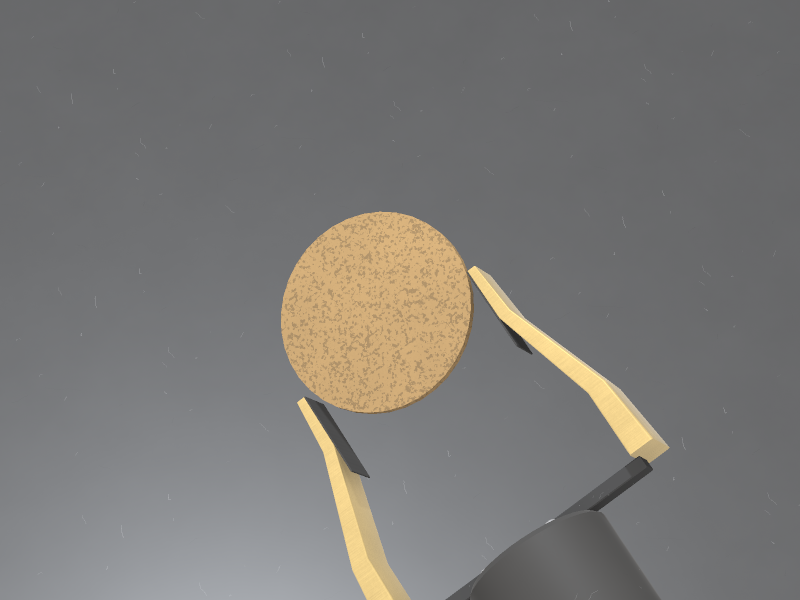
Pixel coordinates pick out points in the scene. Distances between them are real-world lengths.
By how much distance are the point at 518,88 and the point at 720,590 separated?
51.0 cm

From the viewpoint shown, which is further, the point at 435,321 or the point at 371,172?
the point at 371,172

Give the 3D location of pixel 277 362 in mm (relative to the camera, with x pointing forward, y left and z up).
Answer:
(2054, 97, -50)

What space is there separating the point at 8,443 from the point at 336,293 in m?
0.92

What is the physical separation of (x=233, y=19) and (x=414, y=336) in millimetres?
1174

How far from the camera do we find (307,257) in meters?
1.16

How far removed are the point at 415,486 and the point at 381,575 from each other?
2.868 ft

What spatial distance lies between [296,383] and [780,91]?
1.636ft

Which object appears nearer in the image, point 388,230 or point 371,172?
point 388,230

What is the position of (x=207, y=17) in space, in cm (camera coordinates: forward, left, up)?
(226.9, 16.9, 24.8)

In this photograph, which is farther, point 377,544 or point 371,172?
point 371,172

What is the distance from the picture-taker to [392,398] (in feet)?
3.71

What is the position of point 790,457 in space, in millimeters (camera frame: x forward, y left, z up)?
(1987, -300, -121)

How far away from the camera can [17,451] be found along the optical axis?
2.01 m

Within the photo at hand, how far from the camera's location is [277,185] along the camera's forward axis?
215.8 centimetres

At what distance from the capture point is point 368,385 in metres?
1.14

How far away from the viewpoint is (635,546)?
6.383ft

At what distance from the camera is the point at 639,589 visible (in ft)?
3.48

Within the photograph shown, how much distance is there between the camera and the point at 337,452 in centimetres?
112.8

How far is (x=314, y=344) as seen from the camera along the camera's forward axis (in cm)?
115.0

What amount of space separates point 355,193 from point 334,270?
1.00 metres
